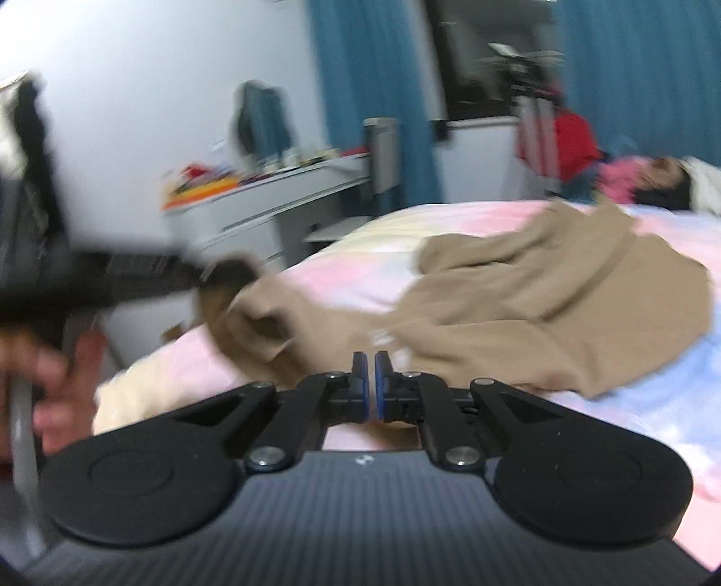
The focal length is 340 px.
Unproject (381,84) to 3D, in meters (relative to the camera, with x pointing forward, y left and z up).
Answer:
(1.677, -0.091, 1.118)

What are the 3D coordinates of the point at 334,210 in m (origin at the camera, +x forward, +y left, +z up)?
(2.127, 0.202, 0.452)

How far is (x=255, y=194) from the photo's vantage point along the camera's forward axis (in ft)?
4.21

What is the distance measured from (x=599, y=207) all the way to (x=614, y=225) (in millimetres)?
69

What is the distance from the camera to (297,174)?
144.5 centimetres

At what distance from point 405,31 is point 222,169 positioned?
122.0 centimetres

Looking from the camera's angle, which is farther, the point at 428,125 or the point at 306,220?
the point at 306,220

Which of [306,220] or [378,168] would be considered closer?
[378,168]

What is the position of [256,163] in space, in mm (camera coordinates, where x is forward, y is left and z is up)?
(1627, 578, 617)

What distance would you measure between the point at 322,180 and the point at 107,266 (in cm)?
150.5

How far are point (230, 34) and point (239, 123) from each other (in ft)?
1.83

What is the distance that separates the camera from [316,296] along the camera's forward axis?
474mm

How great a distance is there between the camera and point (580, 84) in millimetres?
1090

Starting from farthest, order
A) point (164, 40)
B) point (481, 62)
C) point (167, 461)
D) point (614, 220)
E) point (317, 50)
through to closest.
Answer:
1. point (317, 50)
2. point (481, 62)
3. point (164, 40)
4. point (614, 220)
5. point (167, 461)

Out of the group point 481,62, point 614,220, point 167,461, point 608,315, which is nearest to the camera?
point 167,461

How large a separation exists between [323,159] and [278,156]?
0.852 feet

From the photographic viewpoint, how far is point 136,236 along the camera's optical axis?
1190mm

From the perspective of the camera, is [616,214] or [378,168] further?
[378,168]

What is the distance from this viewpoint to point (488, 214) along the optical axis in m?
0.60

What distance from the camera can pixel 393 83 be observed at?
1632 millimetres

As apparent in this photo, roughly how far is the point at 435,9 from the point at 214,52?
1.30 m

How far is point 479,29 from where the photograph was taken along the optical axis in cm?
143.9

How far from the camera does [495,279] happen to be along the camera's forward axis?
366 mm
